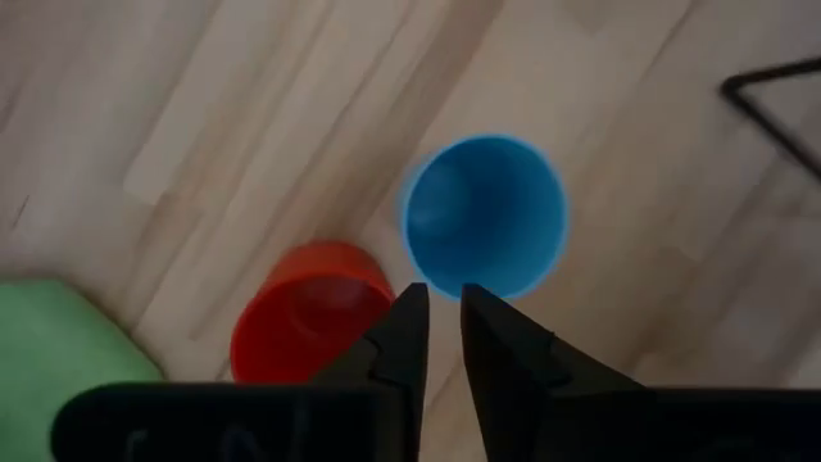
<question>Checking alignment with the light-blue cup: does the arm go left or right? Tell me briefly.</question>
<answer>Right for the light-blue cup.</answer>
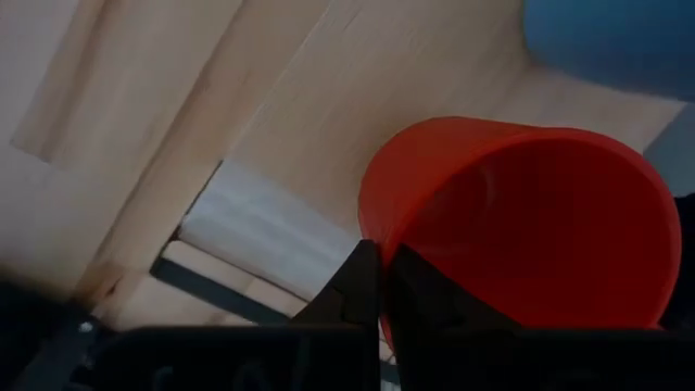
<question>Checking alignment with the light-blue cup: does the arm go left or right? Tell me briefly.</question>
<answer>Right for the light-blue cup.</answer>
